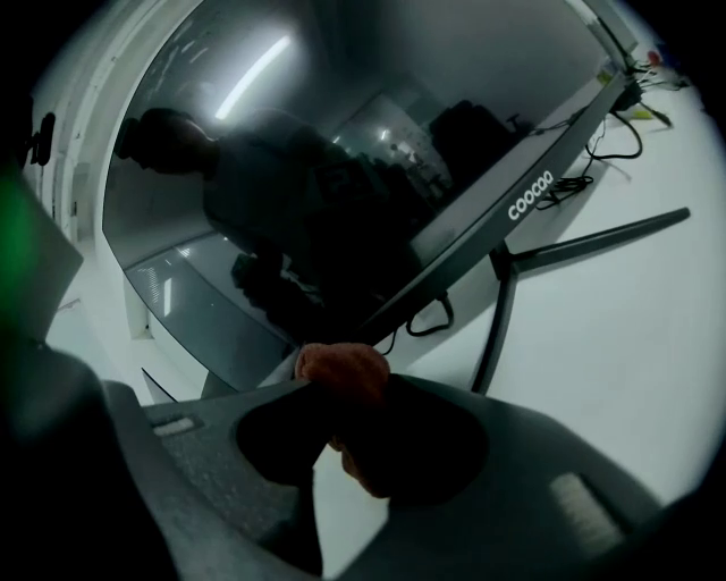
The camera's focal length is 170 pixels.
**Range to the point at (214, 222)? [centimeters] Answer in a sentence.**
I'd say 8.2 cm.

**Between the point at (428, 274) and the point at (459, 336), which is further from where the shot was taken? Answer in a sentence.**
That would be the point at (459, 336).

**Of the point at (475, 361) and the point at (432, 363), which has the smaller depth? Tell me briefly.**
Should be the point at (475, 361).

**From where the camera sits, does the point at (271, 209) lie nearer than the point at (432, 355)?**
Yes

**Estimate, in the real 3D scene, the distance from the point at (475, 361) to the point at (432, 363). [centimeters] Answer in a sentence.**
It comes to 5.1 cm.

